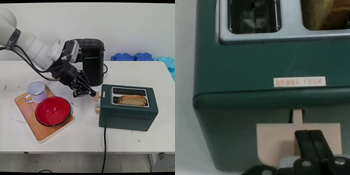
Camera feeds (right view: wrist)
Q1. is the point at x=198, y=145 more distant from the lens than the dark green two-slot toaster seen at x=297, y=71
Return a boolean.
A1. true

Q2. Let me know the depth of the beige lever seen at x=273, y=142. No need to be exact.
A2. About 21 centimeters.

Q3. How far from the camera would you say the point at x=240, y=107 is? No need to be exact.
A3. 22 centimeters or so.

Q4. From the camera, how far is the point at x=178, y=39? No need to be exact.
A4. Around 43 centimeters.

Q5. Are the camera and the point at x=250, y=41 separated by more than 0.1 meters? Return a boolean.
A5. true

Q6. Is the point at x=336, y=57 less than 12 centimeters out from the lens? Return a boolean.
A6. false

